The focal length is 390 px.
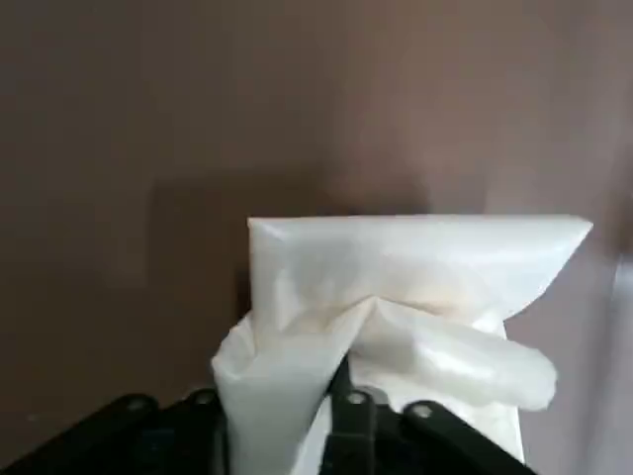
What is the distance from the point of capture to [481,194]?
253mm

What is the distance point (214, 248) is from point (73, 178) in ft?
0.164

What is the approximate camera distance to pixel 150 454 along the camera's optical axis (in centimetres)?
9.6

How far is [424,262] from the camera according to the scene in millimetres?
160

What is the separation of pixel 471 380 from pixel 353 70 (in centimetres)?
14.7

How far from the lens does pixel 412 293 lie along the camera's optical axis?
16.5cm

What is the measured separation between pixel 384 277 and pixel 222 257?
0.066m

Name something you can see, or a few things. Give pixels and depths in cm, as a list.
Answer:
- tablecloth (415, 268): 16.0 cm

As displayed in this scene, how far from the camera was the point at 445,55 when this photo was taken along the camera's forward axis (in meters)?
0.216

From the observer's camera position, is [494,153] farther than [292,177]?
Yes

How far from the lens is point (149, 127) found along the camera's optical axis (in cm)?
12.4

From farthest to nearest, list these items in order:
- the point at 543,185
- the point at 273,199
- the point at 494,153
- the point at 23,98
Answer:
the point at 543,185 → the point at 494,153 → the point at 273,199 → the point at 23,98

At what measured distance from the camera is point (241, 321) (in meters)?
0.147

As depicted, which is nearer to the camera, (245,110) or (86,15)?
(86,15)

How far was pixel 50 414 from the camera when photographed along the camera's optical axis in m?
0.117

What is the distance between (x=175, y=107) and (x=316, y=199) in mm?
68

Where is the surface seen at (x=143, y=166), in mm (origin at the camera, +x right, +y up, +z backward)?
(-57, 25, -124)

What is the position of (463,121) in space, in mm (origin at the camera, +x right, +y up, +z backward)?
(88, 74, -232)
